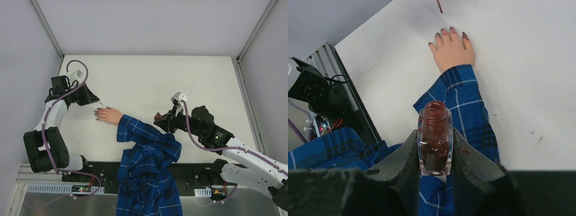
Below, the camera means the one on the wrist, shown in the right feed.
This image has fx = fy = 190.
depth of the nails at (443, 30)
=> about 46.8 centimetres
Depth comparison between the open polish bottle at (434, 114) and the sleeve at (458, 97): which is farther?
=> the sleeve
